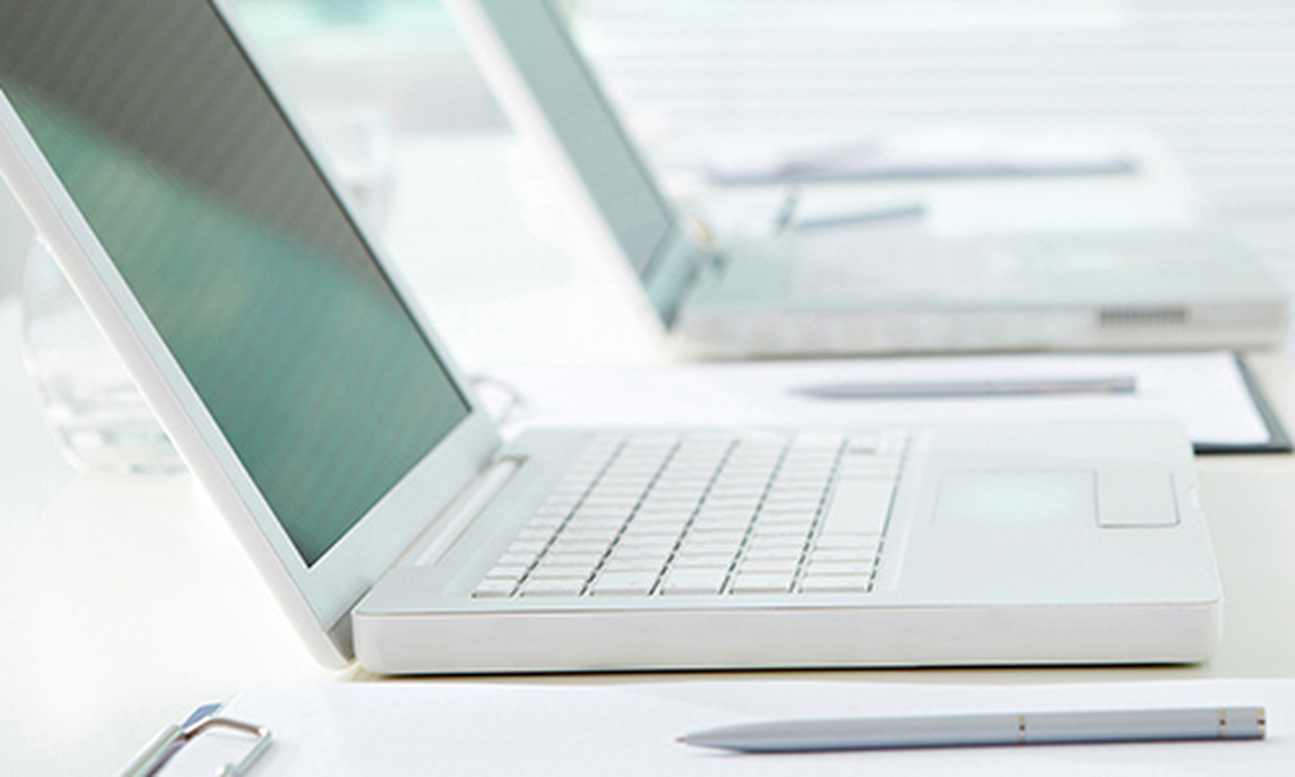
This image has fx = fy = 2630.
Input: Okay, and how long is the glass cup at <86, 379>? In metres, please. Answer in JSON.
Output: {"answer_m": 0.082}
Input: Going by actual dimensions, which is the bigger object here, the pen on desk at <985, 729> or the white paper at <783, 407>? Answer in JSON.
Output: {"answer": "white paper"}
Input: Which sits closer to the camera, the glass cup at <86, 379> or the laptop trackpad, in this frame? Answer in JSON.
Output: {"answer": "laptop trackpad"}
